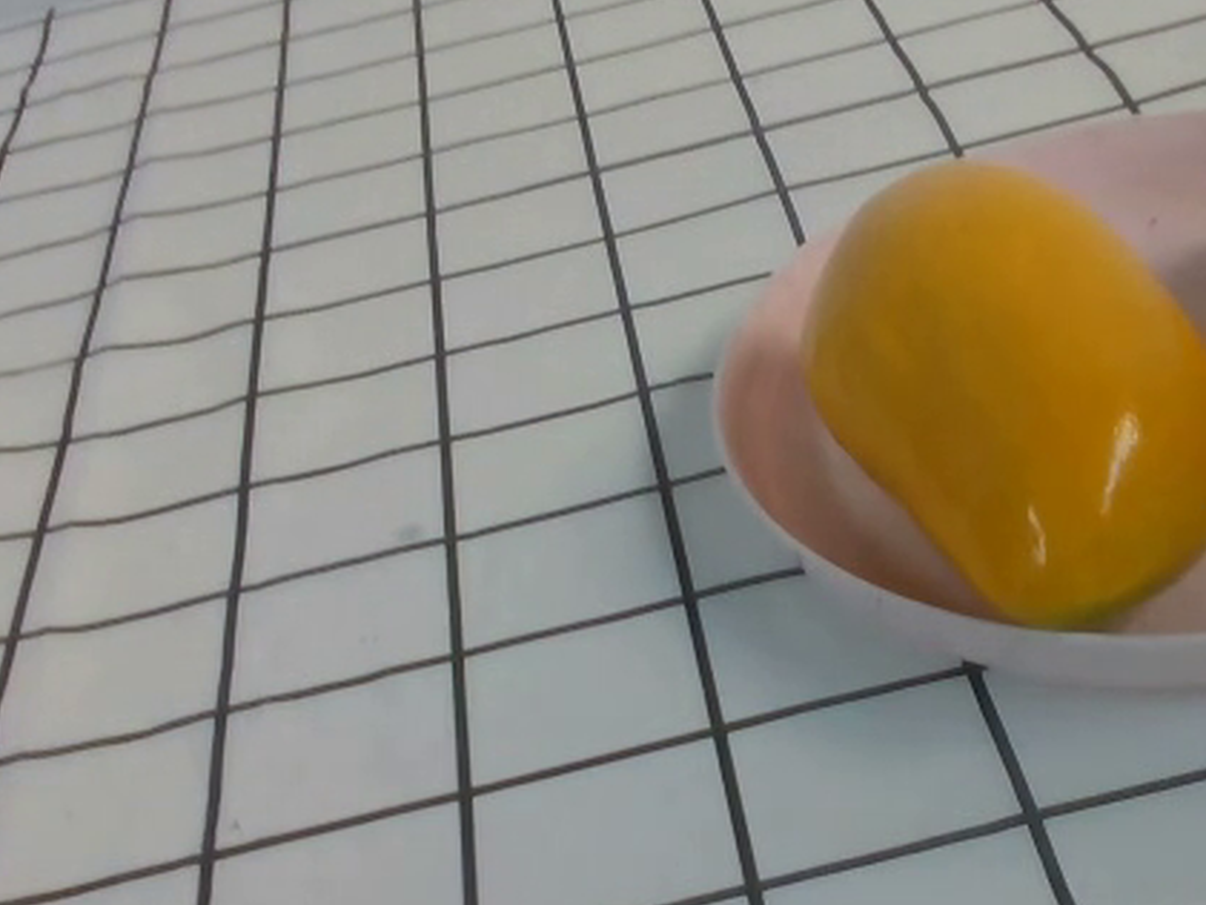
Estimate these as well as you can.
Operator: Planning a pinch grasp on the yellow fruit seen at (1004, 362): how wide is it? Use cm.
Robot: 6.1cm
